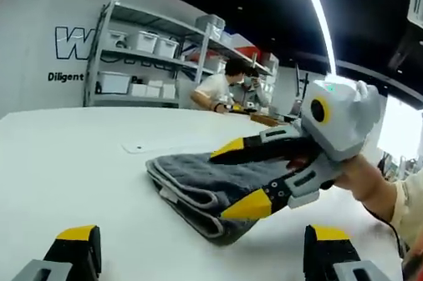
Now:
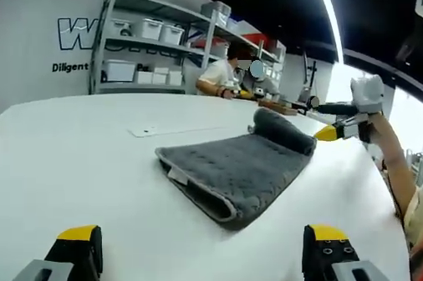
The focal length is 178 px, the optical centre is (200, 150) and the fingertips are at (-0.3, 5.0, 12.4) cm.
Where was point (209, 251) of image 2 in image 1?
[200, 264]
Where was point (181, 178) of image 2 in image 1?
[172, 197]
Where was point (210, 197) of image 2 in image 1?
[198, 215]
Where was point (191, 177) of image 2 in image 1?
[182, 194]
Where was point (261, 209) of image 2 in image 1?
[248, 225]
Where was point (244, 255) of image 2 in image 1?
[234, 268]
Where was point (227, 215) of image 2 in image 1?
[216, 232]
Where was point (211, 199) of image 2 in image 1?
[200, 217]
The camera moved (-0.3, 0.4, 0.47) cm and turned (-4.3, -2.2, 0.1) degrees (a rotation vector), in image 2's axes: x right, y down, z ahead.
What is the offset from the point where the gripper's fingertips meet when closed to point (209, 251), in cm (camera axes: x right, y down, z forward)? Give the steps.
In image 1: (200, 264)
Lens distortion: too large to triangulate
Depth by eye ≈ 13.6 cm
Right of the camera ≈ 0.7 cm
Down from the camera ≈ 8.8 cm
From the fingertips = (right, down, depth) − fingertips = (0.7, 8.8, 13.6) − (-0.3, 5.0, 12.4) = (1.0, 3.8, 1.2) cm
Between the fingers? no
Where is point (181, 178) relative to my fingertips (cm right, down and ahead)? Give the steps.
In image 1: (172, 197)
Lens distortion: small
Without the rotation = (172, 197) rotated by (4.3, 2.2, -0.1) degrees = (179, 183)
Parallax in y = 183 − 178 = 5 px, too small to triangulate
Depth by eye ≈ 21.4 cm
Right of the camera = (x − centre x) × depth / focal length = (181 − 200) × 21.4 / 178 = -2.3 cm
Down from the camera = (y − centre y) × depth / focal length = (178 − 150) × 21.4 / 178 = 3.4 cm
From the fingertips = (right, down, depth) − fingertips = (-2.3, 3.4, 21.4) − (-0.3, 5.0, 12.4) = (-2.0, -1.6, 9.0) cm
Between the fingers? no
